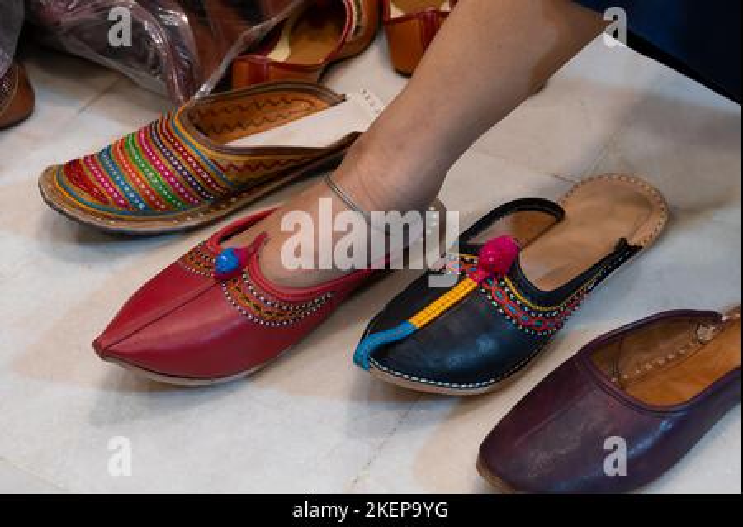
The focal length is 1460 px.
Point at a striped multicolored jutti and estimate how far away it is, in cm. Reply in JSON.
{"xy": [192, 159], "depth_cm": 104.1}
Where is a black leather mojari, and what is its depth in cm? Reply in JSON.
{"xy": [511, 294], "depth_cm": 91.8}
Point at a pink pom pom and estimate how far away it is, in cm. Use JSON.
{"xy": [497, 256], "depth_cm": 91.2}
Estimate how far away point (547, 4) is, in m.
0.891
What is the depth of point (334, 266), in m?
0.962
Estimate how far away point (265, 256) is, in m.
0.955
